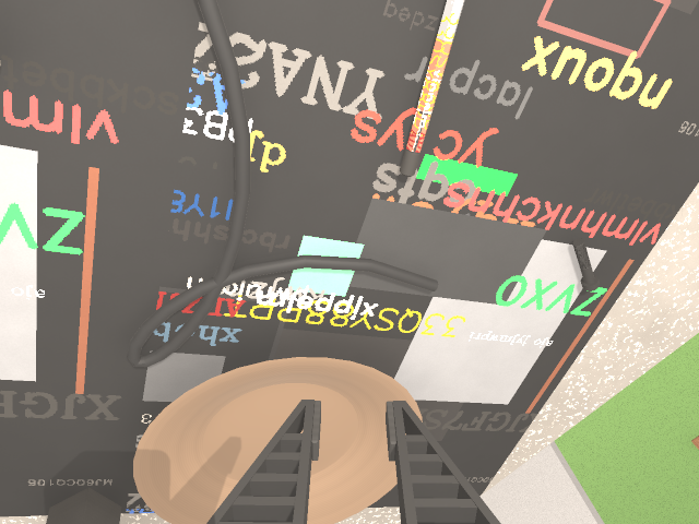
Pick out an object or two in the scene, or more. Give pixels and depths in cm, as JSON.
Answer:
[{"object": "bolt", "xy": [585, 266], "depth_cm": 29.9}, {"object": "plate", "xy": [246, 418], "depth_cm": 31.6}, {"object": "pencil", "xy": [431, 85], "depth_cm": 22.1}]

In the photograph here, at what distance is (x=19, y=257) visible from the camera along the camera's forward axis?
233 mm

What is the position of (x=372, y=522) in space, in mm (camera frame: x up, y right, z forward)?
(-202, 18, 423)

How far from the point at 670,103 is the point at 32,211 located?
0.945ft

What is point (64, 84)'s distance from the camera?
19.9 centimetres

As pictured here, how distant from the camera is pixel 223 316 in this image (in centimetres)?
27.5

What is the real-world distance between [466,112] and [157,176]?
0.13m

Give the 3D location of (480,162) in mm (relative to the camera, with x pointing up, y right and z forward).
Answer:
(47, 61, 255)

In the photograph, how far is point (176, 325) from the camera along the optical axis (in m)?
0.27

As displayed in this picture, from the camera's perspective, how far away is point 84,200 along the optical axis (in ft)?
0.74

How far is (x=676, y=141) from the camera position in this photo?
272mm

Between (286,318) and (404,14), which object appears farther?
(286,318)

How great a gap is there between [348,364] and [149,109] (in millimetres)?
154

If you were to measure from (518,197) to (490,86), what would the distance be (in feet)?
0.20

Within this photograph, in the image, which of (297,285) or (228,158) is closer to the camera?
(228,158)

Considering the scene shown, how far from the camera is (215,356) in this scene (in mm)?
289

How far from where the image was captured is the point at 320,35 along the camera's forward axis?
0.21 m

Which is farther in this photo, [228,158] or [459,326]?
[459,326]
